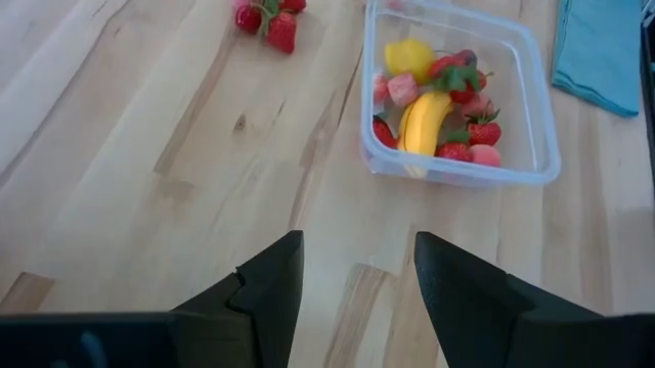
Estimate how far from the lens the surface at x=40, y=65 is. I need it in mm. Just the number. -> 274
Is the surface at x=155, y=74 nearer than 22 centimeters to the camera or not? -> no
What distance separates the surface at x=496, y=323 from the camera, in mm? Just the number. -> 64
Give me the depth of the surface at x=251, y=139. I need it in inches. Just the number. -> 11.5
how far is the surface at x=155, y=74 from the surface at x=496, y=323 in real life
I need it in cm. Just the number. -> 32.3
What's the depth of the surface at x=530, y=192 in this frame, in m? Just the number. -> 0.337
